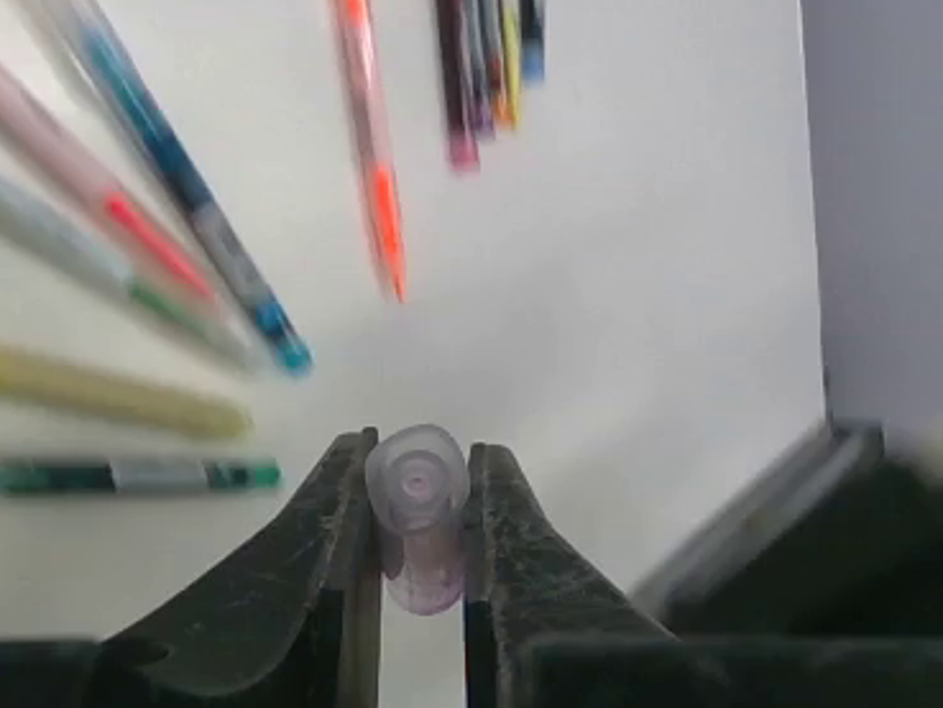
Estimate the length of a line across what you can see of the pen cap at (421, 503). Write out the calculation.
Real span ≈ 2.3 cm
Edges: (407, 430), (442, 608)
Span in the image = √((442 - 407)² + (608 - 430)²) = 181 px
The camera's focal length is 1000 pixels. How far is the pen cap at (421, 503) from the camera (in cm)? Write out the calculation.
Distance = focal length · real span / span in the image = 1000 · 2.3 / 181 = 12.7 cm
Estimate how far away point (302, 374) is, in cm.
31.7
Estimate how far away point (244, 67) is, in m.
0.29
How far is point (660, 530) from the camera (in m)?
0.52
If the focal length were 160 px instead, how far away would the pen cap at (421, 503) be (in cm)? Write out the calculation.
Distance = focal length · real span / span in the image = 160 · 2.3 / 181 = 2.0 cm
